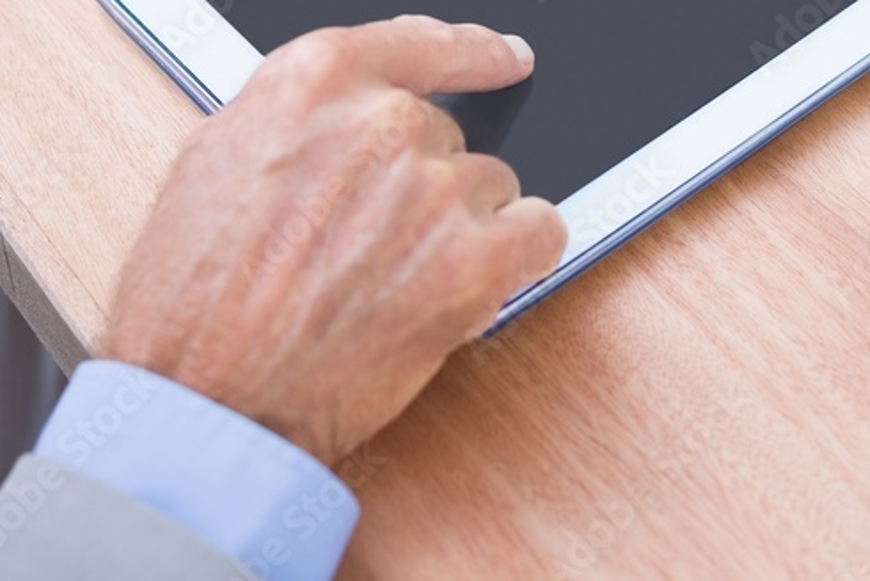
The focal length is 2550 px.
**If I'm looking through this camera, how far away is the light blue shirt cuff at (x=206, y=475), in centimetres?**
63.2

